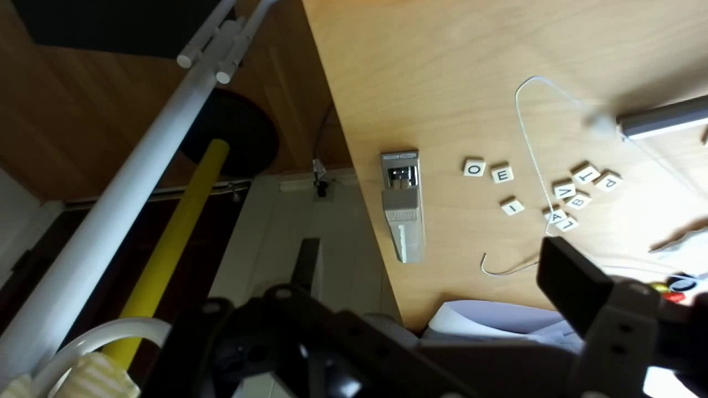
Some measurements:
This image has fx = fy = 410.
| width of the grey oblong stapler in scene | 3.6 cm |
